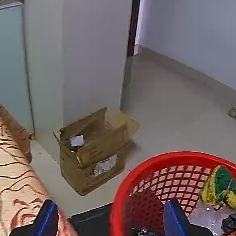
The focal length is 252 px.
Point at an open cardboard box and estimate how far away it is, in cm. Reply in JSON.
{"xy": [93, 150], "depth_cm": 94.2}
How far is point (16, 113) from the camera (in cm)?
111.3
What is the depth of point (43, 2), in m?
0.737
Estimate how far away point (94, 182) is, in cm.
106.6
